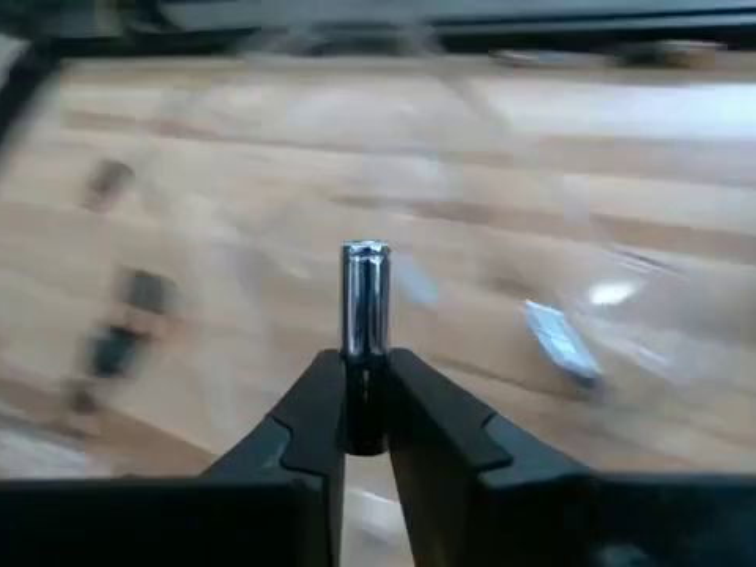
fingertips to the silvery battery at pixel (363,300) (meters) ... 0.018
